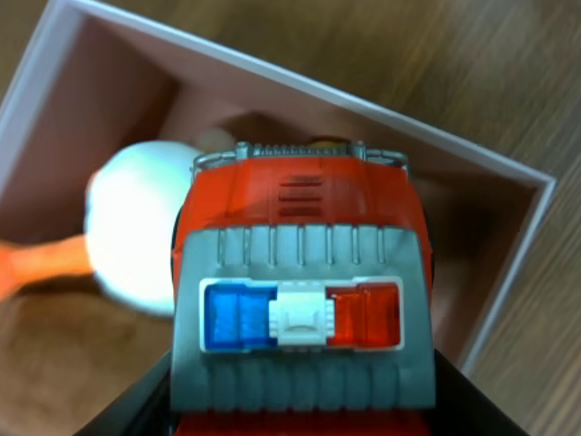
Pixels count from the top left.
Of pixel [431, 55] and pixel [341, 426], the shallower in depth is pixel [341, 426].
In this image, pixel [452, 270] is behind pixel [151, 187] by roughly 34 mm.
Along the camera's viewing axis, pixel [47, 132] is 188 mm out.
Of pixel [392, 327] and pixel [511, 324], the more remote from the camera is pixel [511, 324].
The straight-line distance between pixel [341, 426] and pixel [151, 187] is 124 mm.
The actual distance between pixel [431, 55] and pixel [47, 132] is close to 183 mm.
